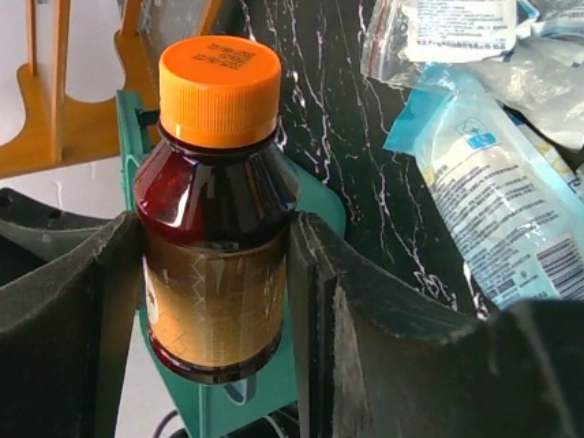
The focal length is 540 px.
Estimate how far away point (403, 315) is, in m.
0.074
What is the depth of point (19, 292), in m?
0.087
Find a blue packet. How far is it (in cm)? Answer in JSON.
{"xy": [531, 240], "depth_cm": 23.4}
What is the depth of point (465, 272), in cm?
31.0
